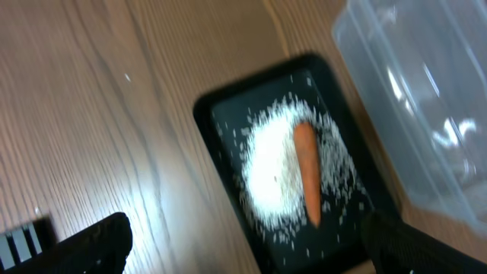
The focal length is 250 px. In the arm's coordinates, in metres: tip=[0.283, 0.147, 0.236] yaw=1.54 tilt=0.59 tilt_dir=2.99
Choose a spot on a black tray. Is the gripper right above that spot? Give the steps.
Black tray: at (224, 106)
Going straight down, the gripper lands at: (229, 184)
Error right in the picture ≈ -0.009 m
Error up in the picture ≈ 0.108 m
Picture right, in the arm's axes = (cos(yaw), sin(yaw)) = (cos(1.54), sin(1.54)) = (0.031, 1.000)
Picture up, in the arm's axes = (-sin(yaw), cos(yaw)) = (-1.000, 0.031)
Move = error right · picture right + error up · picture up = -0.009 · (0.031, 1.000) + 0.108 · (-1.000, 0.031) = (-0.108, -0.006) m
Target = tip + move = (0.283, 0.147) + (-0.108, -0.006) = (0.175, 0.141) m
Length of the move = √((-0.108)² + (-0.006)²) = 0.108 m
Lined up (within 0.02 m)? 0.108 ≥ 0.02, so no
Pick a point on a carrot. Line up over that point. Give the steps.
Carrot: at (305, 136)
Going straight down, the gripper lands at: (229, 184)
Error right in the picture ≈ 0.098 m
Error up in the picture ≈ 0.064 m
Picture right, in the arm's axes = (cos(yaw), sin(yaw)) = (cos(1.54), sin(1.54)) = (0.031, 1.000)
Picture up, in the arm's axes = (-sin(yaw), cos(yaw)) = (-1.000, 0.031)
Move = error right · picture right + error up · picture up = 0.098 · (0.031, 1.000) + 0.064 · (-1.000, 0.031) = (-0.061, 0.100) m
Target = tip + move = (0.283, 0.147) + (-0.061, 0.100) = (0.222, 0.247) m
Length of the move = √((-0.061)² + 0.100²) = 0.117 m
Lined up to begin with (within 0.02 m)? 0.117 ≥ 0.02, so no
